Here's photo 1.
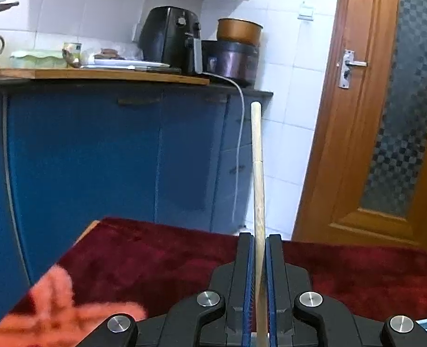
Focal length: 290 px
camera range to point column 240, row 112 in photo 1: 124.1 centimeters
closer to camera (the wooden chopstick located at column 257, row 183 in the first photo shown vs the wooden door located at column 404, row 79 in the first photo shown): The wooden chopstick
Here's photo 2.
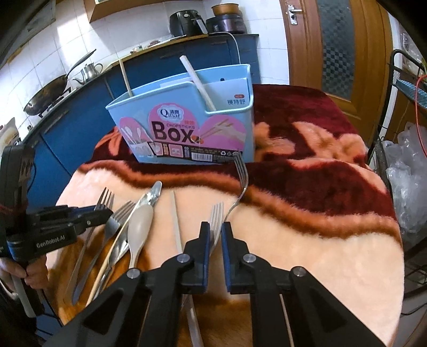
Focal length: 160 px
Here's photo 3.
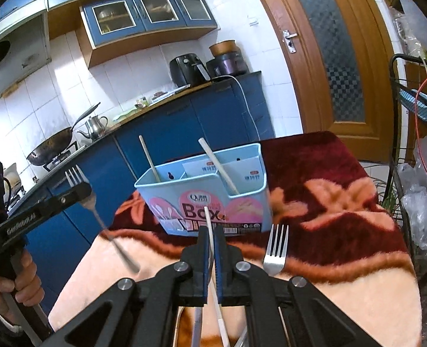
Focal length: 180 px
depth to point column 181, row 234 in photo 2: 14.8 centimeters
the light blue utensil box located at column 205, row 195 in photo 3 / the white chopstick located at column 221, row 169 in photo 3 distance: 5.1 centimeters
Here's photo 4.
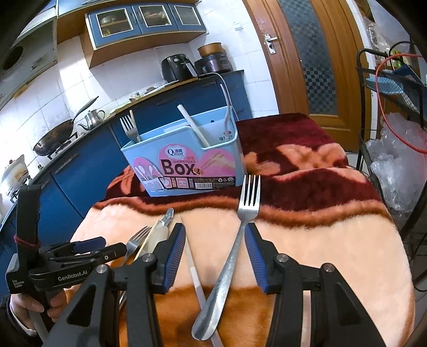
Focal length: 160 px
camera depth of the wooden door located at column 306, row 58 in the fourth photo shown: 79.2 centimeters
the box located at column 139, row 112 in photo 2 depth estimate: 16.2 centimeters
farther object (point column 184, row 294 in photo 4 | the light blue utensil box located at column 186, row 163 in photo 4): The light blue utensil box located at column 186, row 163 in photo 4
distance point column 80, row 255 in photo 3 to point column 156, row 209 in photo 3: 71.7 centimeters
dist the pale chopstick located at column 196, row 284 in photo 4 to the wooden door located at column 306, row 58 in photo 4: 141.3 centimeters
